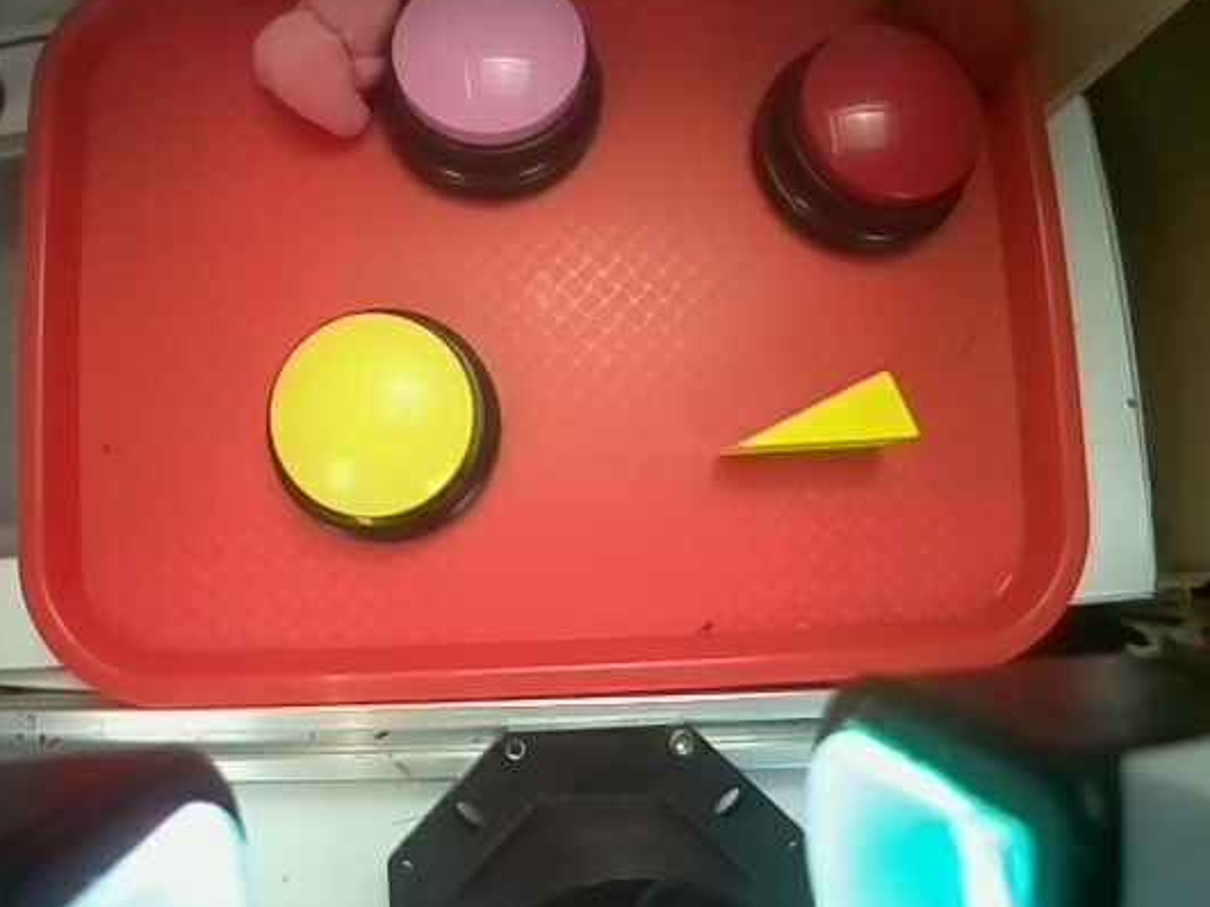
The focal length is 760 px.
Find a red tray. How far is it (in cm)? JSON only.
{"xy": [595, 584], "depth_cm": 29.1}
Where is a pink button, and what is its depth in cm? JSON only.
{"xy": [488, 64], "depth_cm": 26.8}
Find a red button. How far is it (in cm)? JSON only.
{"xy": [883, 119], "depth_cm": 26.6}
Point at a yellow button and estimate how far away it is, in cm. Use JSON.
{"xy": [377, 415], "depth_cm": 25.9}
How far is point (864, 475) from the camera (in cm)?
29.4
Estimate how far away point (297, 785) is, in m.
0.286
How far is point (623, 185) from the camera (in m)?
0.298
